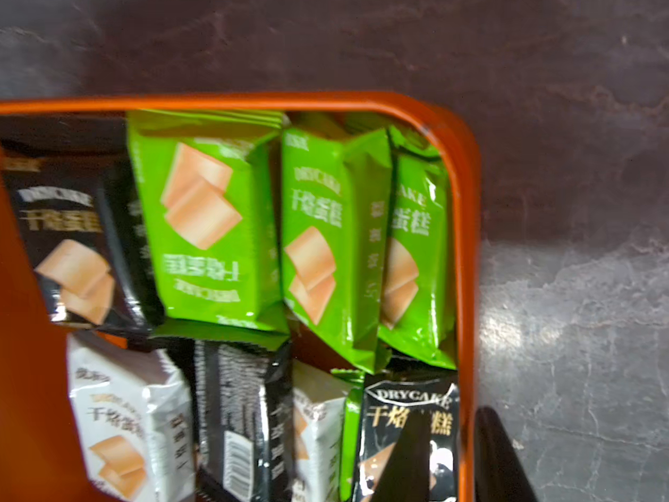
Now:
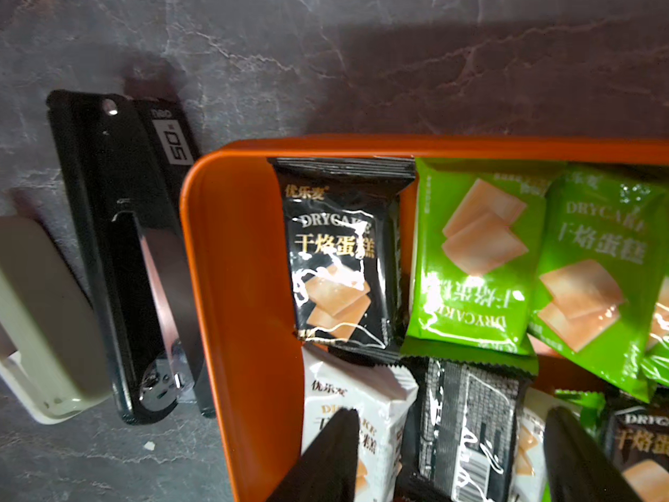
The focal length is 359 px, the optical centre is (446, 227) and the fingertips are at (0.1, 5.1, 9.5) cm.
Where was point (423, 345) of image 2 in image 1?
[178, 325]
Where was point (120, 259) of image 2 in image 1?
out of view
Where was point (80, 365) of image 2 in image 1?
out of view
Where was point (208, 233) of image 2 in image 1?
out of view
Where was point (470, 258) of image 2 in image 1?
[194, 229]
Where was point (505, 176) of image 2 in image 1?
[205, 139]
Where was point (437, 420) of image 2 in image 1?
[207, 405]
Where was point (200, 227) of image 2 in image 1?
out of view
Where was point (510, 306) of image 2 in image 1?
[239, 278]
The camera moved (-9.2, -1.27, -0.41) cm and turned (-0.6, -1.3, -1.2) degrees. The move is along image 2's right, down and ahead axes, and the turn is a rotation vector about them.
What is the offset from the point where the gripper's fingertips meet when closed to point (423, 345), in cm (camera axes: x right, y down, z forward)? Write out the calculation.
In image 1: (178, 325)
Lens distortion: small
Without the rotation = (178, 325) rotated by (0.6, 1.3, 1.2) degrees = (189, 314)
Shift in x = 189 - 423 = -234 px
Pixels from centre = 189 - 446 = -257 px
Depth = (focal length * move right - pixels from centre * move ahead) / shift = (359 * (-9.2) - (-257) * (-0.41)) / (-234) = (-3302.8 - 105.37) / (-234) = -3408.17 / (-234) = 14.6 cm
Right of the camera ~ -0.9 cm
Down from the camera ~ 4.5 cm
From the fingertips = (right, down, depth) - fingertips = (-0.9, 4.5, 14.6) - (0.1, 5.1, 9.5) = (-1.0, -0.6, 5.1) cm
Between the fingers? no
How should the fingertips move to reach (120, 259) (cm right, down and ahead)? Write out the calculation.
In image 1: out of view, so can't triangulate
Depth by eye ~ 16.2 cm
Right of the camera = (x - centre x) * depth / focal length = (120 - 446) * 16.2 / 359 = -14.7 cm
Down from the camera = (y - centre y) * depth / focal length = (259 - 227) * 16.2 / 359 = 1.4 cm
From the fingertips = (right, down, depth) - fingertips = (-14.7, 1.4, 16.2) - (0.1, 5.1, 9.5) = (-14.8, -3.7, 6.7) cm
Between the fingers? no
